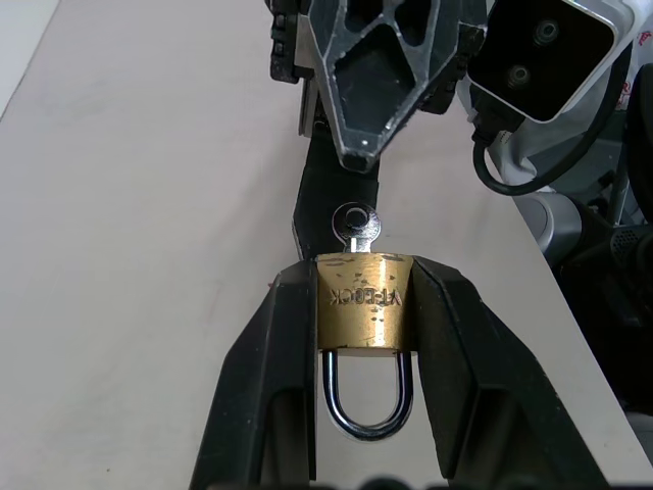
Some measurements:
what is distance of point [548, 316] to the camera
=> 9.0 in.
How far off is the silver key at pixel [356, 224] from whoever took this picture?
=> 4.4 in.
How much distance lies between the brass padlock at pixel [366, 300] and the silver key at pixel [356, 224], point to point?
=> 1.1 in.
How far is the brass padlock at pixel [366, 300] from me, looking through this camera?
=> 3.6 in.
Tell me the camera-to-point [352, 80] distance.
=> 2.9 in.
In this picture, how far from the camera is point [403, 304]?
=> 3.7 in.
